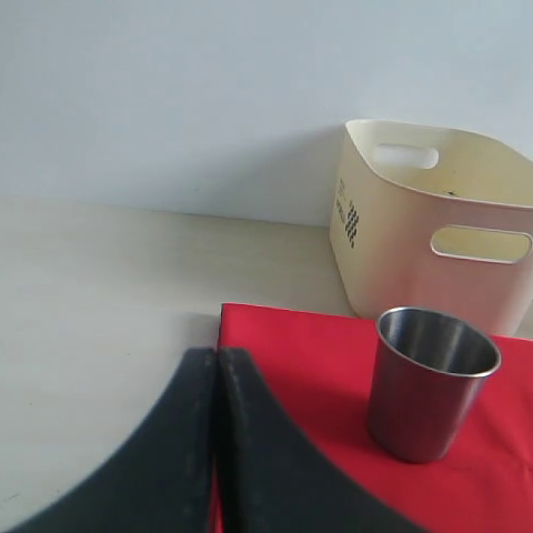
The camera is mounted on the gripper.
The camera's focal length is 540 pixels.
How long is it, the cup seen at 424,389? In inches, please. Leave out the unit. 3.9
